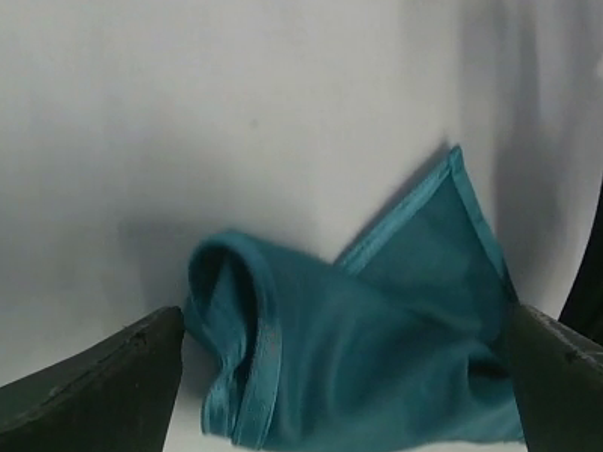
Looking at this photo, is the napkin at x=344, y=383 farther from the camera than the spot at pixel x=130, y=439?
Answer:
Yes
